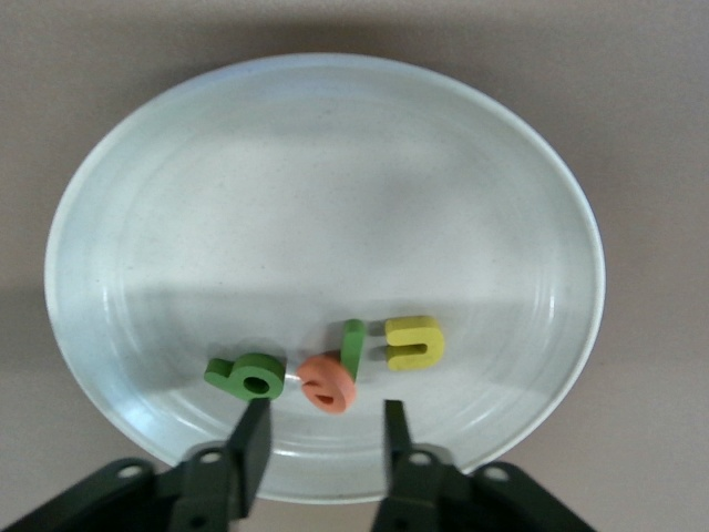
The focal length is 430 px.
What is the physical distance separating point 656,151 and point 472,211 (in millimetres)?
68

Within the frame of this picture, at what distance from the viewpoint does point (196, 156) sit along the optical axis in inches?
5.52

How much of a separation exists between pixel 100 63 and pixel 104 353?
0.343 ft

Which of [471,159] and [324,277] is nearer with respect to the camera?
[471,159]

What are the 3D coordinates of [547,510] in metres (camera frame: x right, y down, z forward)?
(0.043, 0.054, 0.095)

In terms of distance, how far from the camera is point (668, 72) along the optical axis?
139 millimetres

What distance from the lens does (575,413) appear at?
21.9cm

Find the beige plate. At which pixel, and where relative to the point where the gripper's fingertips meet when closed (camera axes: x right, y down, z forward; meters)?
[166, 198], offset (-0.055, -0.084, -0.015)

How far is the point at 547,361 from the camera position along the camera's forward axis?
0.580 ft

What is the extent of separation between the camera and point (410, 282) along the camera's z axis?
0.569 feet

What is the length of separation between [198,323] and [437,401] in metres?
0.114

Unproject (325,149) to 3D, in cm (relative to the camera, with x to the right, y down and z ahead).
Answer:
(-1.1, -4.0, 14.5)

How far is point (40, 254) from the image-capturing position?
166mm

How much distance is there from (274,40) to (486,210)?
3.60 inches

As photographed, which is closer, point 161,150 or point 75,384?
point 161,150

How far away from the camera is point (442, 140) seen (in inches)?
5.50

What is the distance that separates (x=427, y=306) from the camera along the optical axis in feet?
0.588

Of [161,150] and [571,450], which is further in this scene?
[571,450]
